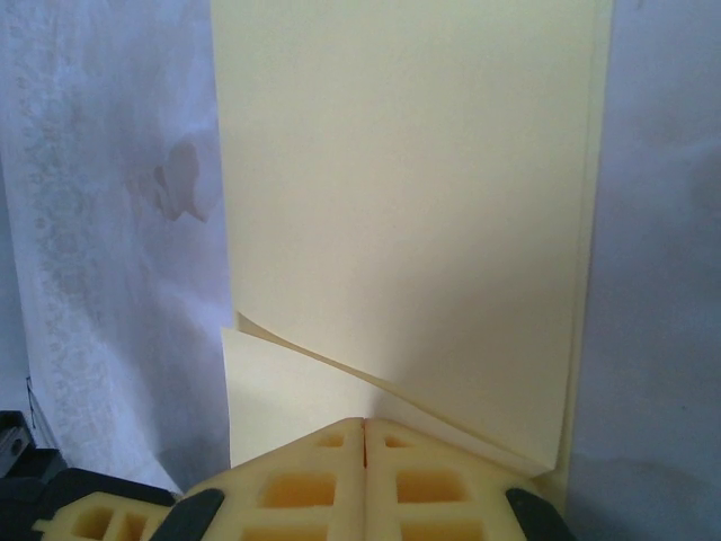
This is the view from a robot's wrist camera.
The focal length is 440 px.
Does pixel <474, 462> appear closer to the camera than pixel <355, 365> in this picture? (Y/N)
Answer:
Y.
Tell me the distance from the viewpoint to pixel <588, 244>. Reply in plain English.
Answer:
The z-distance from the camera to pixel <588, 244> is 6.0 cm.
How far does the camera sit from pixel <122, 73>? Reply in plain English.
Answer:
The camera sees pixel <122, 73> at a depth of 18.4 cm.
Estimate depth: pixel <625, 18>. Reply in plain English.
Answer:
Pixel <625, 18> is at a depth of 5.4 cm.
